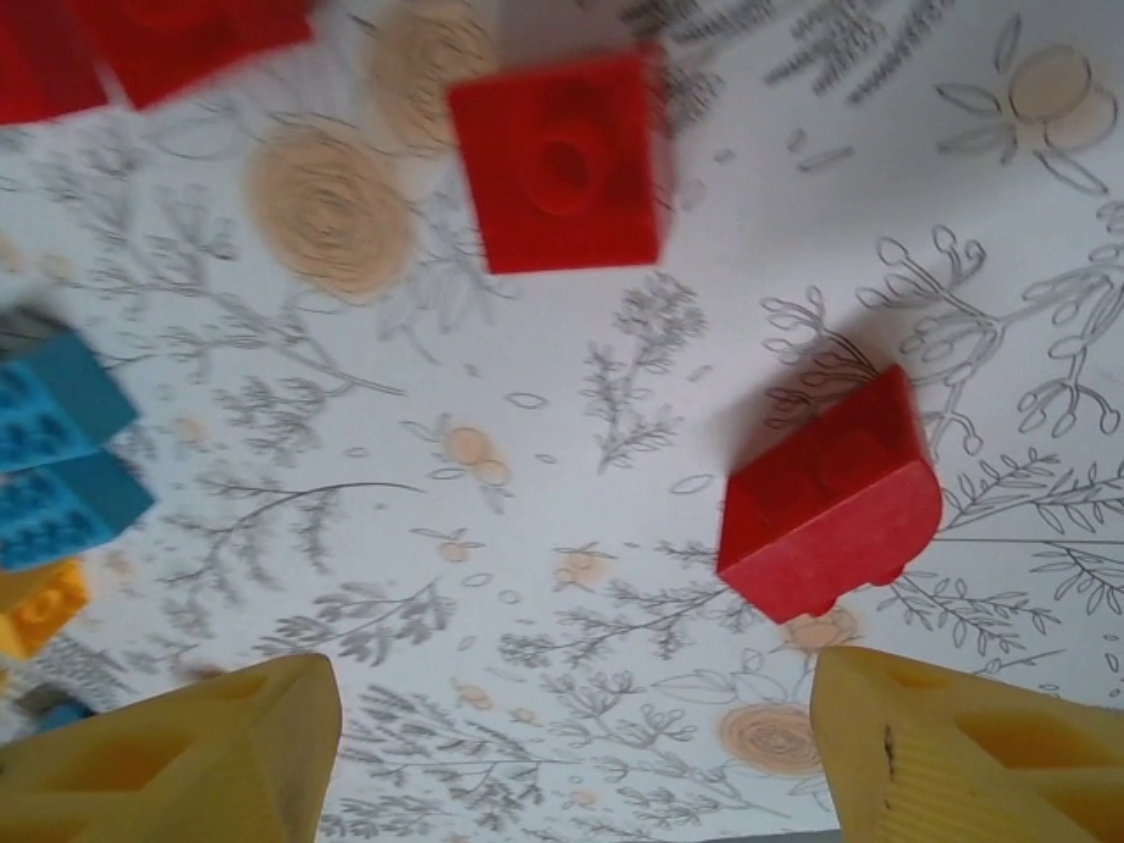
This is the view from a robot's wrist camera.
The camera is separated from the tilted red block by 12.7 cm.
The breadth of the tilted red block is about 4.7 cm.
